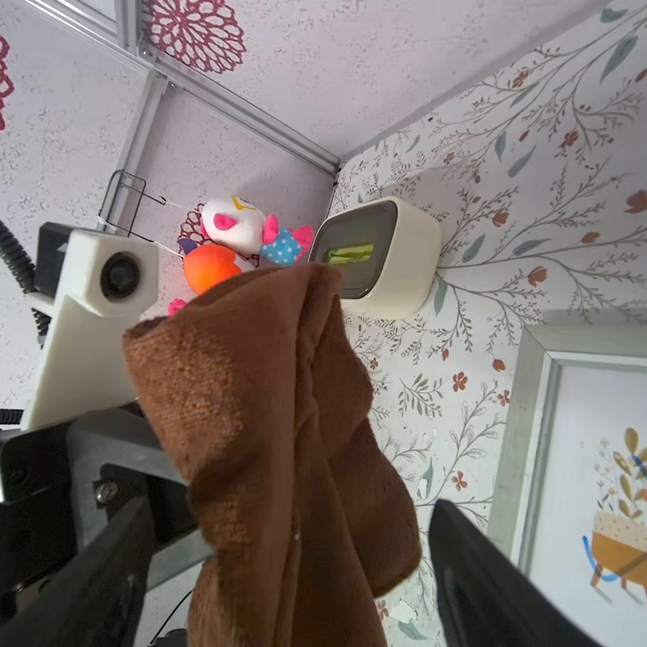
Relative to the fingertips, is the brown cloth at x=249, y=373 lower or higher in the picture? higher
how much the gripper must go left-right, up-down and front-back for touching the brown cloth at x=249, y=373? 1.2 centimeters left / 3.1 centimeters up / 1.9 centimeters forward
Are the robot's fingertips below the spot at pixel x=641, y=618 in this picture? no
